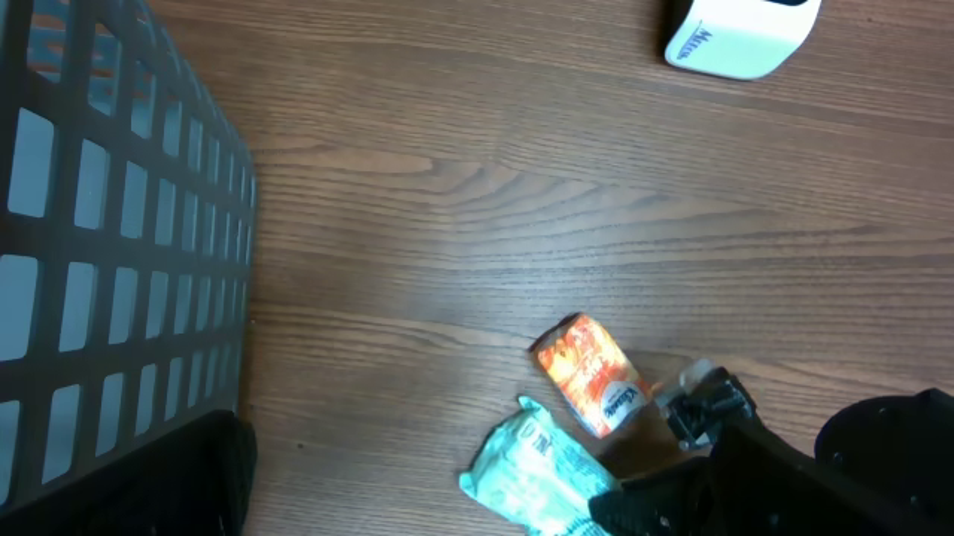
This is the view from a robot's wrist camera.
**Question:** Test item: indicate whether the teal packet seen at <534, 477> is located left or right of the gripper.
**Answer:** That's right.

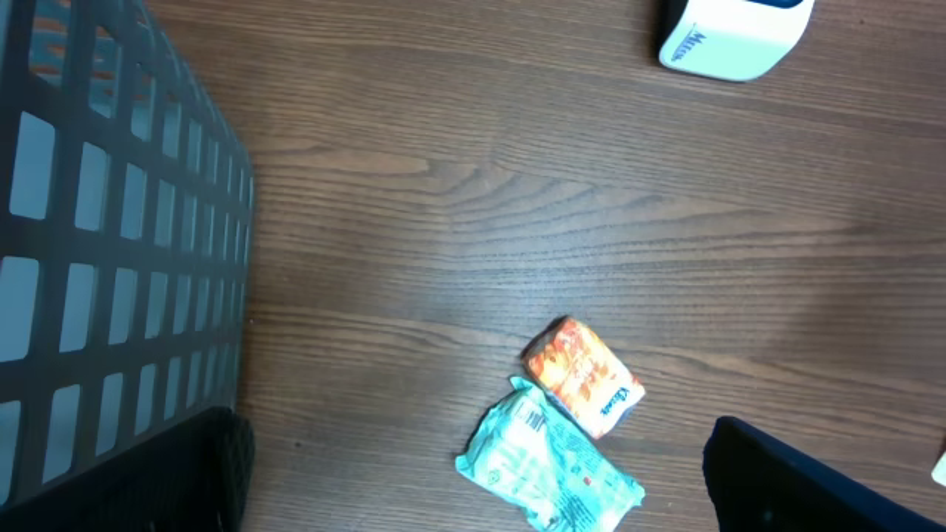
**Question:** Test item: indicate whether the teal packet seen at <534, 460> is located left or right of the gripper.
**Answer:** That's right.

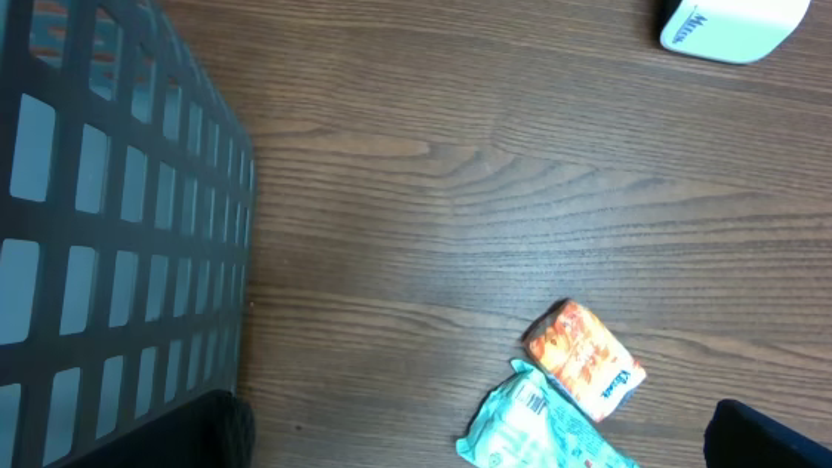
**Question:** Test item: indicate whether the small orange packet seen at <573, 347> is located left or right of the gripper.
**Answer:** That's right.

